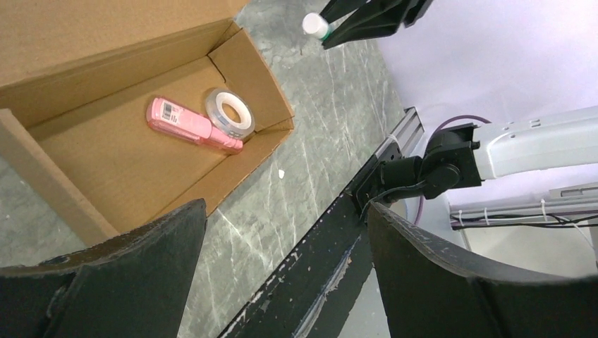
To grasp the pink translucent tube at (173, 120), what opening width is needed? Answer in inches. 0.9 in
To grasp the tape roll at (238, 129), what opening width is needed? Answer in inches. 1.9 in
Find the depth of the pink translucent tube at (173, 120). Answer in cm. 23.0 cm
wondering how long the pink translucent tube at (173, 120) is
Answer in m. 0.084 m
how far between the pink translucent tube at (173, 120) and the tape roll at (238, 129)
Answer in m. 0.057 m
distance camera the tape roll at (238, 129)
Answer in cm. 26.9 cm
